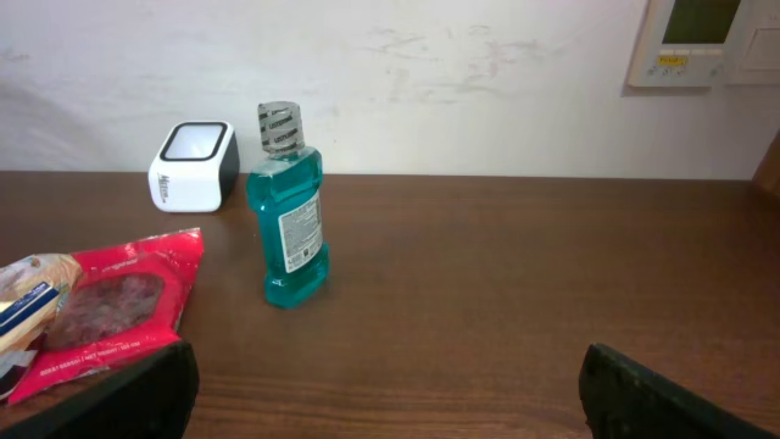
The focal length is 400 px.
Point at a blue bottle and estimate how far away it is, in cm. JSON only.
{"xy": [285, 177], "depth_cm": 30.1}
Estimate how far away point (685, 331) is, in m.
0.336
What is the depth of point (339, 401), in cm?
27.6
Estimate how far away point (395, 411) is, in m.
0.270
